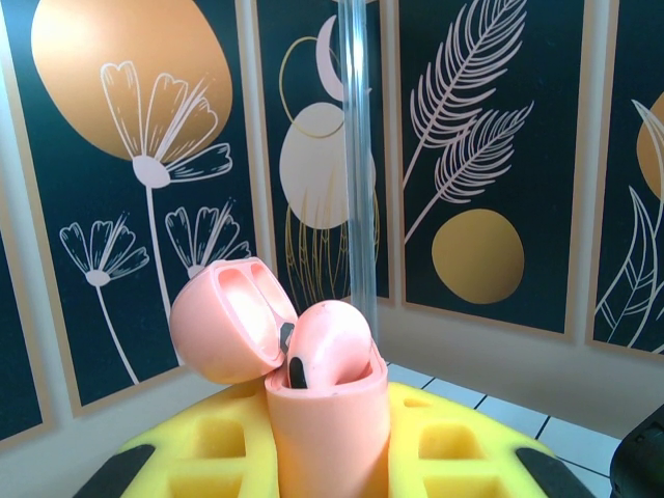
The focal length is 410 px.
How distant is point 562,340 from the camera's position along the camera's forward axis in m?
0.683

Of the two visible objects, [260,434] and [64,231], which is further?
[64,231]

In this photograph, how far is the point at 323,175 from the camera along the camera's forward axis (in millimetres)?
832

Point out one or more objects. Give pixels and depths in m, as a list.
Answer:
- salmon-pink charging case (327, 436): 0.064 m

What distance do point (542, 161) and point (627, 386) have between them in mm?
375

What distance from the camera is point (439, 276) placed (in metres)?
0.822

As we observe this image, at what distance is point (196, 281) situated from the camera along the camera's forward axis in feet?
0.246

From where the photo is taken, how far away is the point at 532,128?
0.655 m

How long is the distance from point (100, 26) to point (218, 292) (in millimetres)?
585

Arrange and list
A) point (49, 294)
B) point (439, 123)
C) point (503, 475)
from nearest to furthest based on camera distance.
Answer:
point (503, 475)
point (49, 294)
point (439, 123)

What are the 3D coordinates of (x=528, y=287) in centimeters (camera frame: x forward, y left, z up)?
(70.8, -34.5, -6.3)

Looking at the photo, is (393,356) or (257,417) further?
(393,356)

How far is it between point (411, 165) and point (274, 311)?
2.530 ft

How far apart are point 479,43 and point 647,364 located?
1.872 feet

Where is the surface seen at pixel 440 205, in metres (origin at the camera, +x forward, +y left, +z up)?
(0.791, -0.213, 0.088)

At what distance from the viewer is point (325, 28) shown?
795mm

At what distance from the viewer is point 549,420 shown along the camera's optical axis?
2.069ft

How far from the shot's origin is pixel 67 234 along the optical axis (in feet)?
1.656
